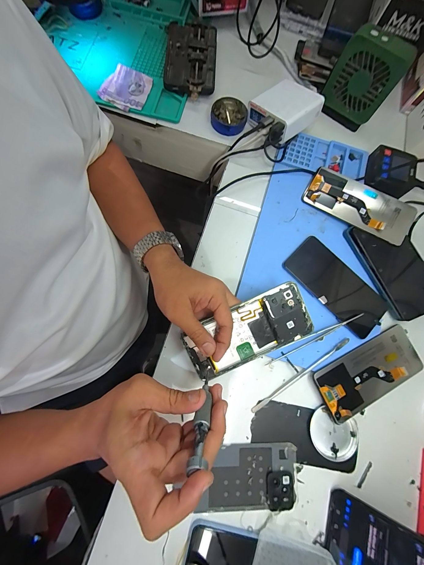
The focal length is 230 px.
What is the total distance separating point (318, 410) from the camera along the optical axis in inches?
12.48

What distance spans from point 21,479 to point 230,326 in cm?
26.6

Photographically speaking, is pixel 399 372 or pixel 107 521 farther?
pixel 399 372

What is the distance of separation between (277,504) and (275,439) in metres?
0.073

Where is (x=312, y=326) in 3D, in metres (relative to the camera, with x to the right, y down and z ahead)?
(0.132, 0.058, 0.302)

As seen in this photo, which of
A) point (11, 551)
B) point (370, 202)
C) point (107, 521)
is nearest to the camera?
point (107, 521)

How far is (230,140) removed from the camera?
395mm

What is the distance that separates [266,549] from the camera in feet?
0.890

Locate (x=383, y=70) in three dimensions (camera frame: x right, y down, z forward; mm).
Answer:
(248, -307, 332)

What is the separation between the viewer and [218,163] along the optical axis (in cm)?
40.0

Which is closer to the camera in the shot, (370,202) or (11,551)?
(370,202)

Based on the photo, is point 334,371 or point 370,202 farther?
point 370,202

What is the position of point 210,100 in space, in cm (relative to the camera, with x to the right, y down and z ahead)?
(-0.2, -32.5, 41.0)

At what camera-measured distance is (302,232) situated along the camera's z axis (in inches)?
14.33

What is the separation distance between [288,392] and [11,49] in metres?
0.441

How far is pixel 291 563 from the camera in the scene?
0.271m

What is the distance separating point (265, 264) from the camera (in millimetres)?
350

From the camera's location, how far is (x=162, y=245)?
0.302m

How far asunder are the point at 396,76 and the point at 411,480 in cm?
57.0

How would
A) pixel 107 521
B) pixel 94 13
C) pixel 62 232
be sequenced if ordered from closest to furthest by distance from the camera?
pixel 62 232
pixel 107 521
pixel 94 13

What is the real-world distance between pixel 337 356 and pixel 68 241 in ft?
1.220

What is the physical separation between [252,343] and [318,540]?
0.830ft

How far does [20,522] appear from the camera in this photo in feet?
2.405
